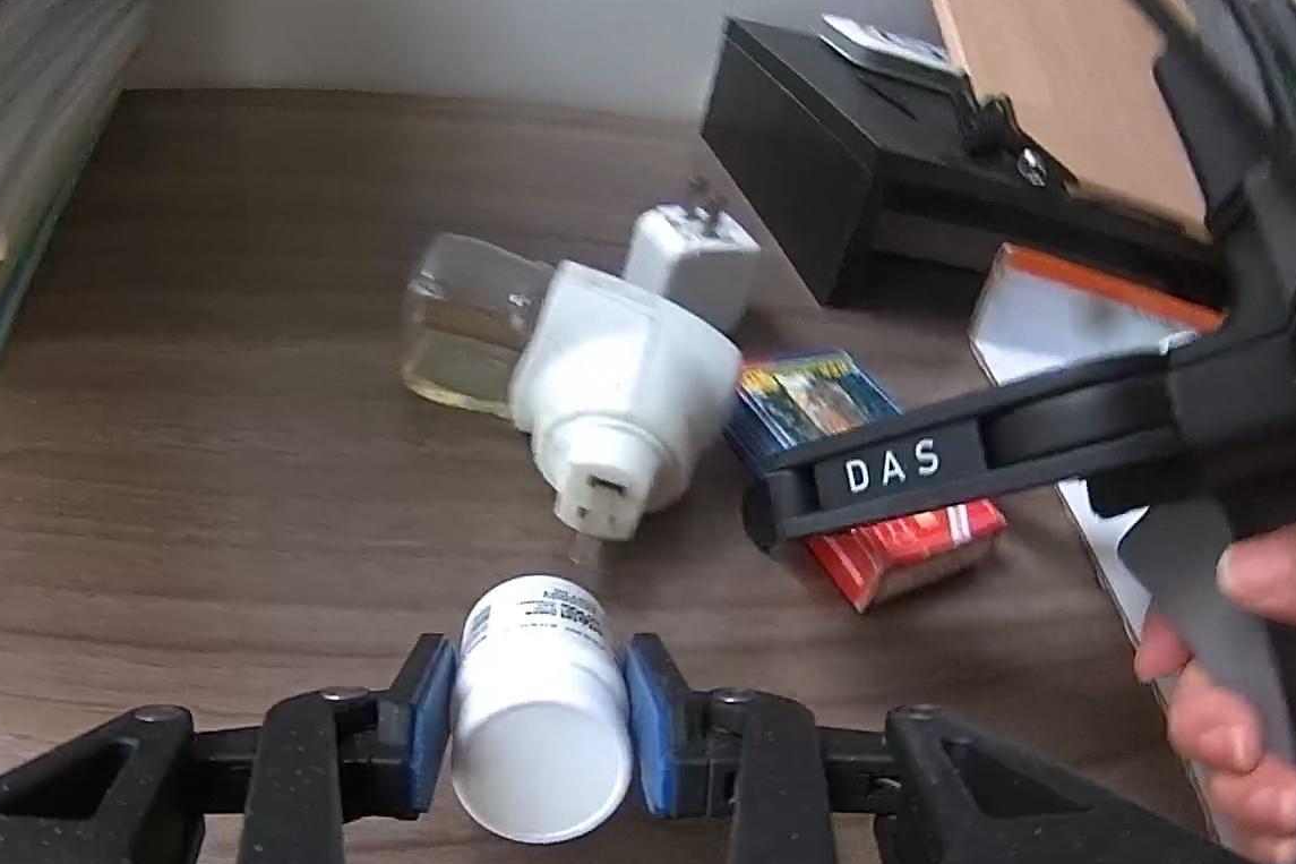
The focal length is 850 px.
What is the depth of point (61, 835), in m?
0.063
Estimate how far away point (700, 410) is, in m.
0.216
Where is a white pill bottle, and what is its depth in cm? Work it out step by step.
Pixel: (537, 709)
Endpoints: (455, 709), (628, 709)
Size in pixels = 628 − 455 = 173 px
True size ≈ 2.7 cm
Distance from the camera = focal length × true size ÷ size in pixels = 850 × 2.7 ÷ 173 = 13.3 cm
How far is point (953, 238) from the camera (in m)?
0.376
